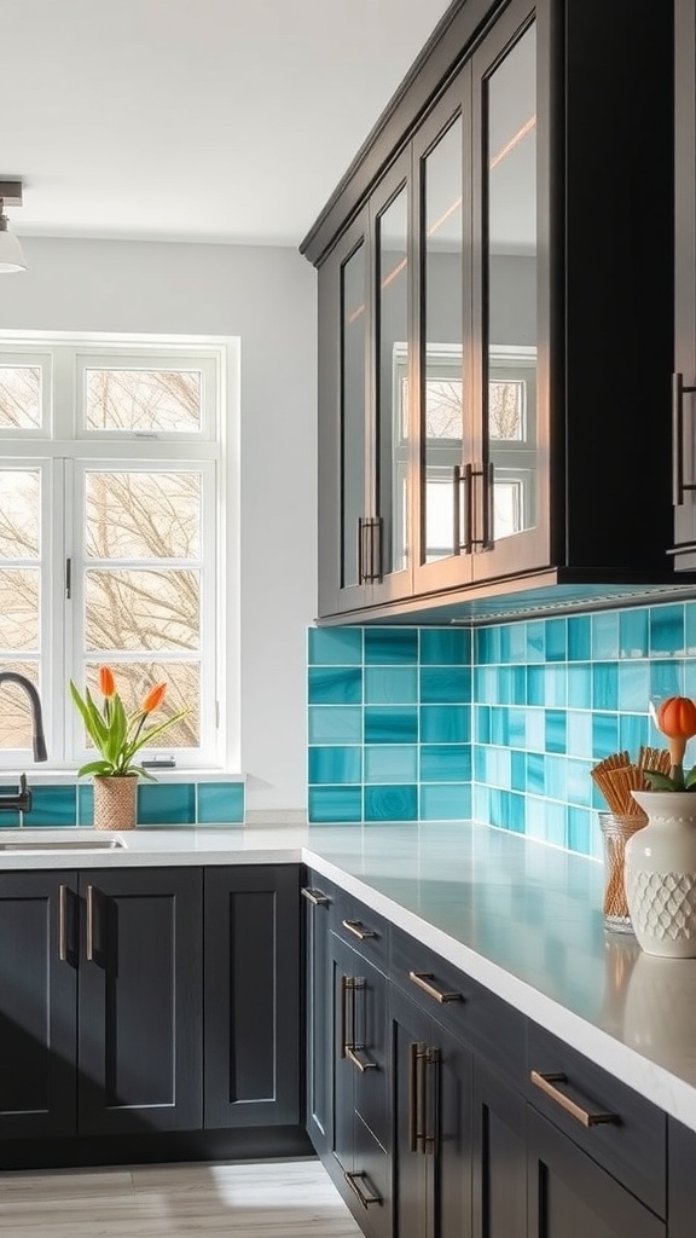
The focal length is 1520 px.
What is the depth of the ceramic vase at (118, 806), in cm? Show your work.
Edge pixels: (115, 776), (115, 831)
True size ~ 15.0 cm
Size in the image = 831 - 776 = 55 px
Distance from the camera = focal length * true size / size in the image = 1520 * 15.0 / 55 = 414.5 cm
